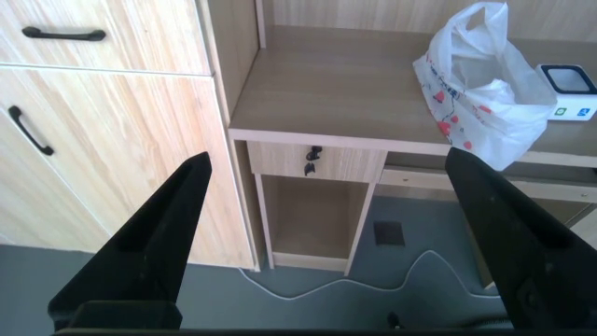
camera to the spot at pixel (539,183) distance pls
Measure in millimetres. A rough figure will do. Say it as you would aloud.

five hundred ninety-four millimetres

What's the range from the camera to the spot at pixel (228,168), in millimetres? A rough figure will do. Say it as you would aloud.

six hundred twenty-three millimetres

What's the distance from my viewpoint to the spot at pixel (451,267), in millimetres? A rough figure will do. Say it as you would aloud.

one thousand twenty-four millimetres

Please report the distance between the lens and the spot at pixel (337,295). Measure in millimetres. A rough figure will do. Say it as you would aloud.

nine hundred sixty-seven millimetres

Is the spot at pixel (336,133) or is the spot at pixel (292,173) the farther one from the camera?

the spot at pixel (292,173)

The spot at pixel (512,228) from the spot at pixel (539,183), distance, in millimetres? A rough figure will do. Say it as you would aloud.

six hundred fifty-three millimetres

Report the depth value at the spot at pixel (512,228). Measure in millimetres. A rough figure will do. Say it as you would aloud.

eighty-nine millimetres

